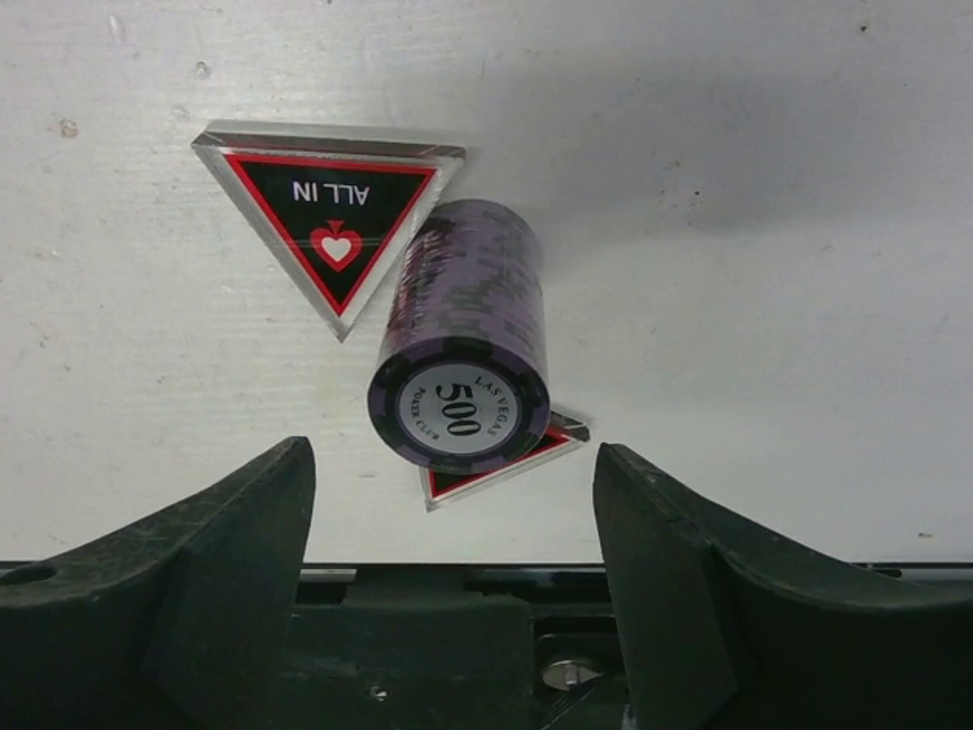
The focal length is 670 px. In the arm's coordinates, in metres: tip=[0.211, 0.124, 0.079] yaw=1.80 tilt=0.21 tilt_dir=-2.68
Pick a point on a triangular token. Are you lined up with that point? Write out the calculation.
Triangular token: at (336, 189)
Going straight down, the gripper lands at: (452, 438)
Offset right in the picture ≈ -0.034 m
Offset up in the picture ≈ 0.033 m
Picture right, in the arm's axes = (cos(yaw), sin(yaw)) = (cos(1.80), sin(1.80)) = (-0.227, 0.974)
Picture up, in the arm's axes = (-sin(yaw), cos(yaw)) = (-0.974, -0.227)
Move = offset right × picture right + offset up × picture up = -0.034 × (-0.227, 0.974) + 0.033 × (-0.974, -0.227) = (-0.024, -0.041) m
Target = tip + move = (0.211, 0.124) + (-0.024, -0.041) = (0.187, 0.083) m
Length of the move = √((-0.024)² + (-0.041)²) = 0.048 m
Lined up (within 0.02 m)? 0.048 ≥ 0.02, so no
